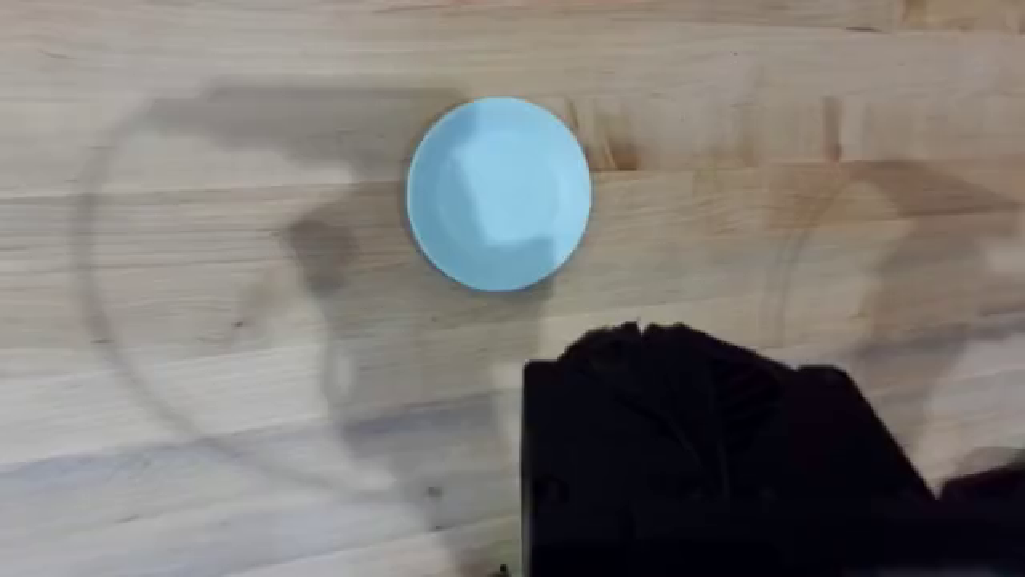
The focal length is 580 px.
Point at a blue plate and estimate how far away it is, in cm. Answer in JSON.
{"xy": [500, 175], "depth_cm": 35.3}
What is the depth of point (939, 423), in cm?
51.2
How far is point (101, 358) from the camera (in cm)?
31.2
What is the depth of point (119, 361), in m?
0.32
